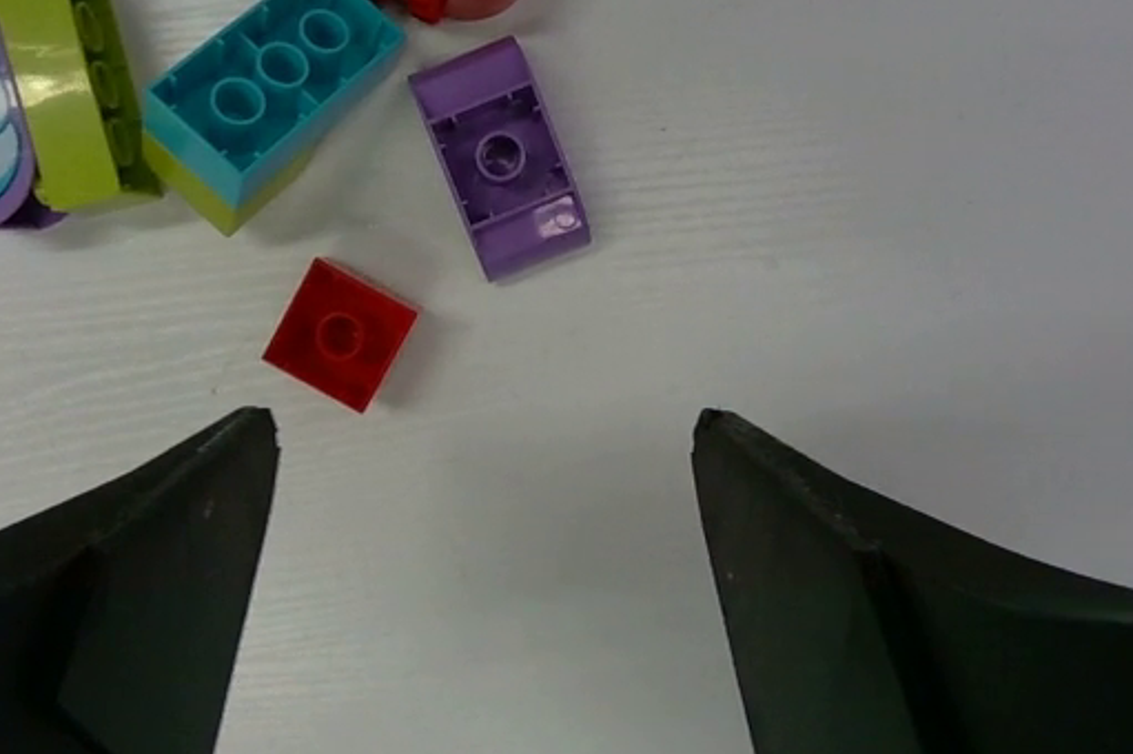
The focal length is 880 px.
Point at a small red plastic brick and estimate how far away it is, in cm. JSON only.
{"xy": [342, 331], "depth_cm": 23.8}
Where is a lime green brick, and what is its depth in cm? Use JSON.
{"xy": [52, 9], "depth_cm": 21.8}
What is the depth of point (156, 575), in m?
0.100
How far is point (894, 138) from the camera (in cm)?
25.1
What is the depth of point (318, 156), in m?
0.252
